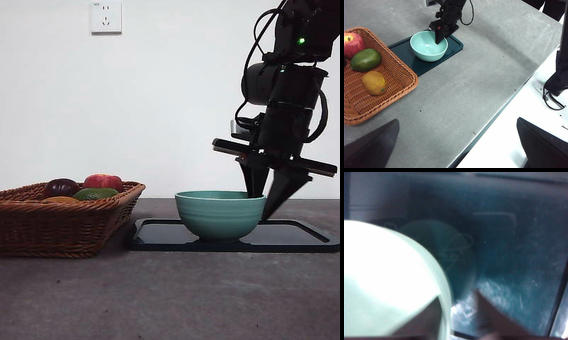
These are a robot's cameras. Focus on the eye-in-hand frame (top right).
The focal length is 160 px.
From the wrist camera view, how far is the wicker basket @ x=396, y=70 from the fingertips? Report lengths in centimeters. I estimate 38.2 cm.
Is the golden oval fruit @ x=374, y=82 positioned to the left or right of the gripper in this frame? From what I can see, left.
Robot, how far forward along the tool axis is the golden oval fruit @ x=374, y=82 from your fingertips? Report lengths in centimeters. Roughly 27.0 cm ahead of the tips.
